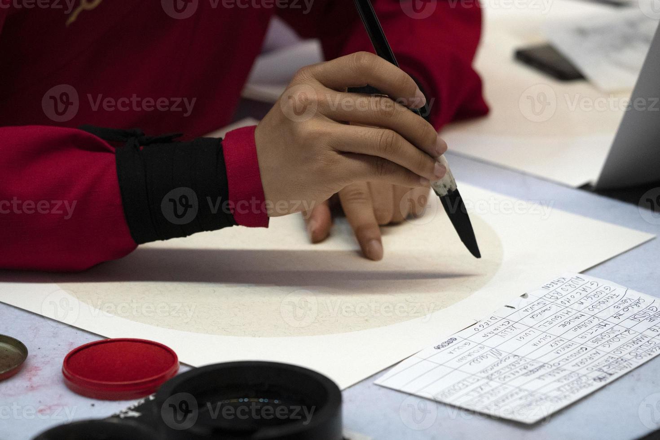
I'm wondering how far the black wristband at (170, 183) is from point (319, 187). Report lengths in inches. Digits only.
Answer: 4.2
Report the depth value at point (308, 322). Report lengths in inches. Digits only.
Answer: 28.8
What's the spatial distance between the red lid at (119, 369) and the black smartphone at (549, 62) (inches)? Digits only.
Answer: 31.1
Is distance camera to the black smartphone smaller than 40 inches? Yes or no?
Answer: No
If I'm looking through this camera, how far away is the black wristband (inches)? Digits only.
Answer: 30.4
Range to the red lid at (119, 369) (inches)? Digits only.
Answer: 26.1
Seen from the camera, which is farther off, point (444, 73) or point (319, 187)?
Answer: point (444, 73)
